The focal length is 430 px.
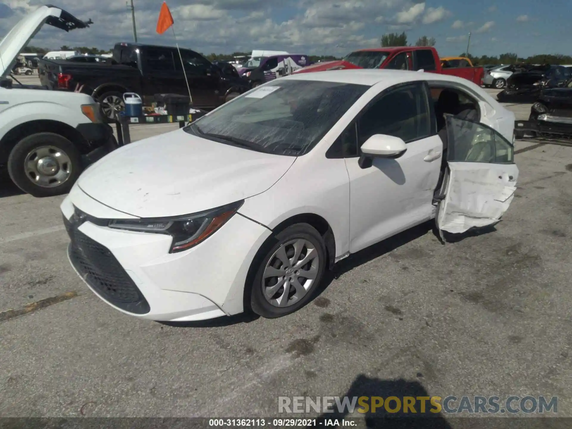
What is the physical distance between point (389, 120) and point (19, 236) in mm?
3752

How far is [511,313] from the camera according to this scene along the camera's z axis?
3178 mm

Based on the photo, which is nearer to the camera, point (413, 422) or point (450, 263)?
point (413, 422)

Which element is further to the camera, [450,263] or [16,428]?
[450,263]

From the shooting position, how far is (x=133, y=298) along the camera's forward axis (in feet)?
8.43

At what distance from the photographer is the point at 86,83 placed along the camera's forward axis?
10.1 meters

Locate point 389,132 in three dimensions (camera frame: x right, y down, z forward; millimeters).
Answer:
(847, -672, 3496)

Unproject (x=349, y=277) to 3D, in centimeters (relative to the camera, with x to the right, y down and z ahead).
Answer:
(54, 53, 364)

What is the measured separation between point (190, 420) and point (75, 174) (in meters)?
4.14

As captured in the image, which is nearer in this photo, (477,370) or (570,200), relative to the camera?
(477,370)

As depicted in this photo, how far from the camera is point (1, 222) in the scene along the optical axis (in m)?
4.69

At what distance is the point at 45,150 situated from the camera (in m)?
5.22

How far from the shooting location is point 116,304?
2625 mm

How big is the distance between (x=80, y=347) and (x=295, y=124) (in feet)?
7.07

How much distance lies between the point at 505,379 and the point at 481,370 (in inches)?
5.3

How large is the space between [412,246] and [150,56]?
9527 millimetres

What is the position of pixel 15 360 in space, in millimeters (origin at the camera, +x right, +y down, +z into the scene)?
(-1631, 881, 2580)

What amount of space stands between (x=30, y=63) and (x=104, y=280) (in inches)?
796

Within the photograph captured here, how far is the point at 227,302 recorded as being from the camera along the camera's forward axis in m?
2.62

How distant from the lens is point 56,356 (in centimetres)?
262

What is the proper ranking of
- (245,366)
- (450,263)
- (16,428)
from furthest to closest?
(450,263) > (245,366) > (16,428)

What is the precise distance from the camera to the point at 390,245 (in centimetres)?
429

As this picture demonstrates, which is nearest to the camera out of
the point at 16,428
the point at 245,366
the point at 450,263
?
the point at 16,428
